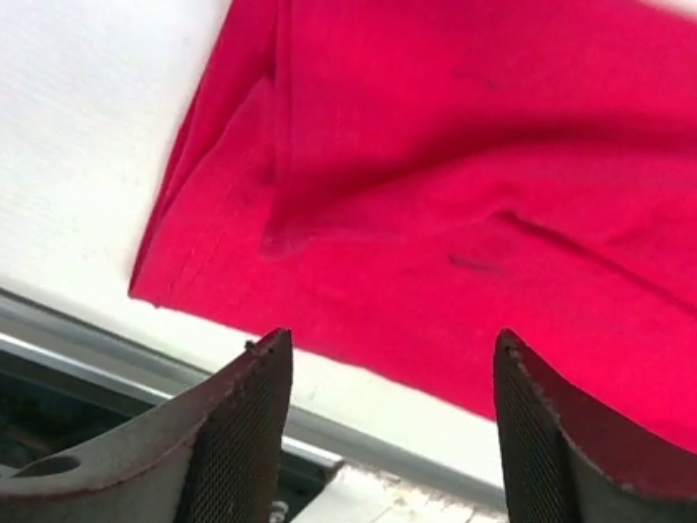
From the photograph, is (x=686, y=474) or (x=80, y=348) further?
(x=80, y=348)

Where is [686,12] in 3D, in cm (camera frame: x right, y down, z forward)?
(11.2, -8.3, 20.3)

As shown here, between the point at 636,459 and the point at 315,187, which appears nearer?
the point at 636,459

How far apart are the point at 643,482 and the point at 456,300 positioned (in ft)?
0.687

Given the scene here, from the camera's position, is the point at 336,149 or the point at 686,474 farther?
the point at 336,149

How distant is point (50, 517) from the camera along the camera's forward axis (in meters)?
0.056

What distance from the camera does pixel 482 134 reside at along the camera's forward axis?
22.6 centimetres

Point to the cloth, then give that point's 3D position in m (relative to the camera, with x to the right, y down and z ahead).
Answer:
[543, 164], at (0.070, -0.035, 0.226)

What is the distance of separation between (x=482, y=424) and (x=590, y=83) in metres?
0.190

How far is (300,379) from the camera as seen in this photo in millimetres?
316

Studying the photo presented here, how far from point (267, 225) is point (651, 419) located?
22.4 centimetres

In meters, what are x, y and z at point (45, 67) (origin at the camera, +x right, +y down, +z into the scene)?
(-0.100, -0.065, 0.227)

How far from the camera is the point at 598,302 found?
0.895ft

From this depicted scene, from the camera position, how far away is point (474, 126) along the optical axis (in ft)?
0.737

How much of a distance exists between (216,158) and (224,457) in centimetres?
15.2

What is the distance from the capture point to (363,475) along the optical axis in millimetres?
352

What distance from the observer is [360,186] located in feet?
0.763

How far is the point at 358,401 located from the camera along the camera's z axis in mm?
325
